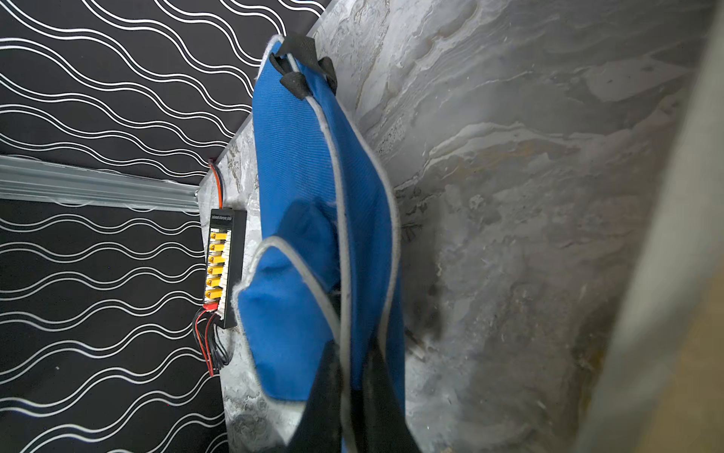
How far from the camera would you say pixel [645, 261] is? Give it in metres. Reply in plain English. Answer: Looking through the camera, pixel [645, 261] is about 0.12 metres away.
Measure the straight-line distance from pixel [410, 406] to pixel [651, 368]. Give it in metres. Reply in plain English. Answer: The distance from pixel [410, 406] to pixel [651, 368] is 0.13 metres.
Pixel [114, 126] is how far from the camera? Give it in metres. Reply in plain English. Answer: Pixel [114, 126] has a depth from the camera of 0.34 metres.
Which of pixel [95, 269] and pixel [410, 406] is at the front, depth-wise? Reply in plain English. Answer: Comparing pixel [95, 269] and pixel [410, 406], the smaller distance from the camera belongs to pixel [410, 406].
How much more remote from the camera is pixel [186, 73] than pixel [477, 282]? Give it in metres. Reply in plain English. Answer: Compared with pixel [477, 282], pixel [186, 73] is farther from the lens by 0.16 metres.
Estimate how far pixel [95, 269] lies from pixel [114, 126] in the physical scene. Give it in metres. Reply in plain English. Answer: Pixel [114, 126] and pixel [95, 269] are 0.18 metres apart.
Report the depth value at pixel [651, 368]. Give it in metres. Reply in plain English. Answer: In this image, the depth of pixel [651, 368] is roughly 0.11 metres.
how far is pixel [645, 261] from pixel [186, 73] in real life
Give it in metres. Reply in plain English. Answer: The distance separating pixel [186, 73] and pixel [645, 261] is roughly 0.44 metres.
